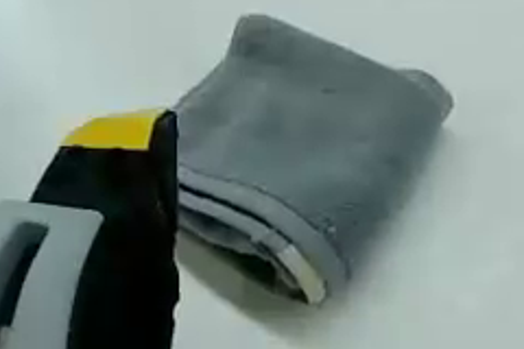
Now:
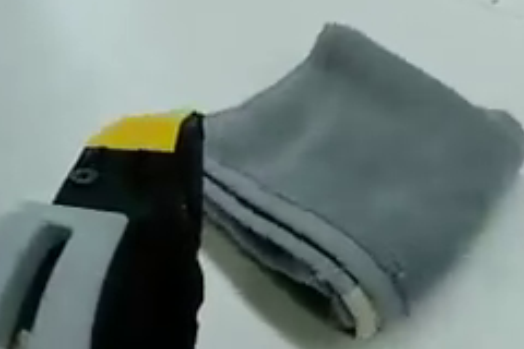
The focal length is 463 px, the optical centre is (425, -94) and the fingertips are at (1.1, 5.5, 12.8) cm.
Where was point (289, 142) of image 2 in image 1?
[217, 127]
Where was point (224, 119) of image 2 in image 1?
[180, 115]
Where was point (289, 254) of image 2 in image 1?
[225, 225]
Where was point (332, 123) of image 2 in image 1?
[257, 104]
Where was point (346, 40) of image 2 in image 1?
[262, 27]
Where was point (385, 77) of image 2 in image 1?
[302, 56]
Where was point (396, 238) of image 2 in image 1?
[329, 204]
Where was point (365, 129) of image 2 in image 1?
[289, 106]
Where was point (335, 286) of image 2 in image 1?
[274, 251]
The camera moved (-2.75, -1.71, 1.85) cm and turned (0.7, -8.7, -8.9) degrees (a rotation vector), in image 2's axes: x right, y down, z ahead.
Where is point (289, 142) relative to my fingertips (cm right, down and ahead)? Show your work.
Match in image 1: (217, 127)
Lens distortion: large, but it has little effect on this depth
Without the rotation = (217, 127) rotated by (-0.7, 8.7, 8.9) degrees = (266, 93)
Shift in y = 93 - 142 = -49 px
Pixels from centre = 93 - (-94) = 187 px
Depth = (focal length * move down - pixels from centre * move ahead) / shift = (463 * (-1.71) - 187 * 1.85) / (-49) = (-791.73 - 345.95) / (-49) = -1137.68 / (-49) = 23.2 cm
Right of the camera: about -7.8 cm
Down from the camera: about 13.5 cm
From the fingertips = (right, down, depth) - fingertips = (-7.8, 13.5, 23.2) - (1.1, 5.5, 12.8) = (-8.9, 8.0, 10.4) cm
Between the fingers? no
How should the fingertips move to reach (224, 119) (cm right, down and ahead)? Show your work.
Match in image 1: (180, 115)
Lens distortion: large, but it has little effect on this depth
Without the rotation = (180, 115) rotated by (-0.7, 8.7, 8.9) degrees = (236, 74)
Shift in y = 74 - 119 = -45 px
Pixels from centre = 74 - (-94) = 168 px
Depth = (focal length * move down - pixels from centre * move ahead) / shift = (463 * (-1.71) - 168 * 1.85) / (-45) = (-791.73 - 310.8) / (-45) = -1102.53 / (-45) = 24.5 cm
Right of the camera: about -12.5 cm
Down from the camera: about 13.2 cm
From the fingertips = (right, down, depth) - fingertips = (-12.5, 13.2, 24.5) - (1.1, 5.5, 12.8) = (-13.6, 7.7, 11.7) cm
Between the fingers? no
